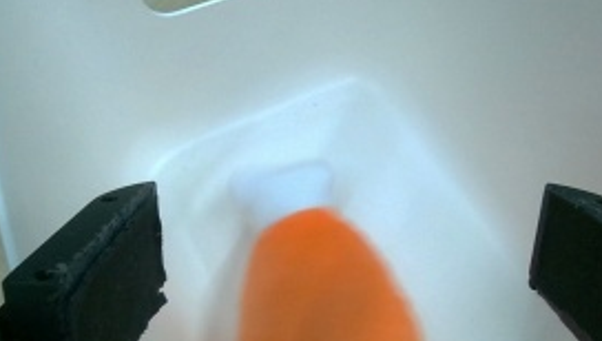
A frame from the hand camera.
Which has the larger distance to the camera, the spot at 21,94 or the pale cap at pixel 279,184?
pale cap at pixel 279,184

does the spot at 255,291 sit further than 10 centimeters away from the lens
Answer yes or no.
Yes.

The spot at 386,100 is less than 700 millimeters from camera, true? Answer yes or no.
Yes.

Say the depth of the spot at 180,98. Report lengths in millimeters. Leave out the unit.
243

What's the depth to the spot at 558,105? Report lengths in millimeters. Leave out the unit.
200

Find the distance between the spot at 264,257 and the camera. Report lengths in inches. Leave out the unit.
9.0

